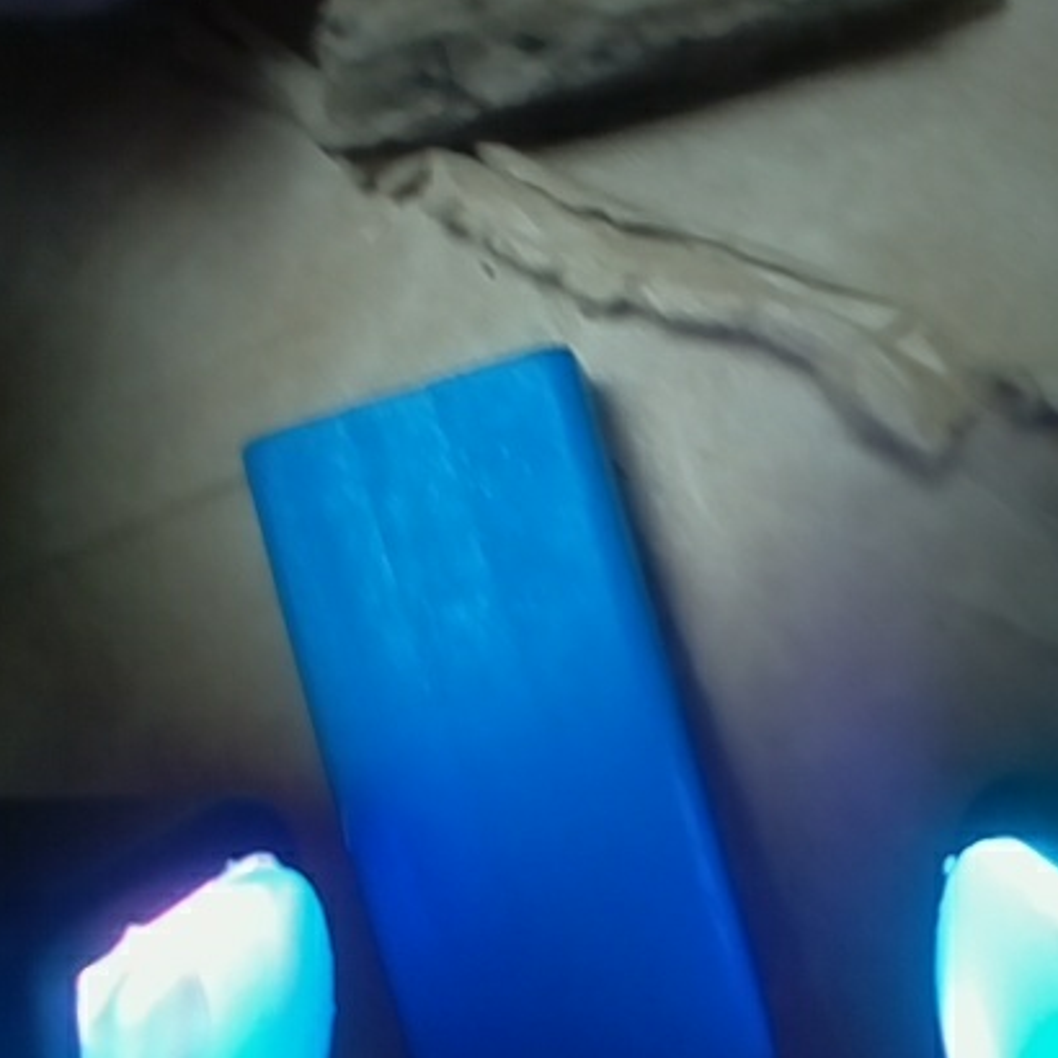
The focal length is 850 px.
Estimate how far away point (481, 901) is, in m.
0.074
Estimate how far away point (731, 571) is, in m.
0.086
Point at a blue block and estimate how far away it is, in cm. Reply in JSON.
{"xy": [476, 638], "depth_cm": 7.4}
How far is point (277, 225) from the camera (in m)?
0.088
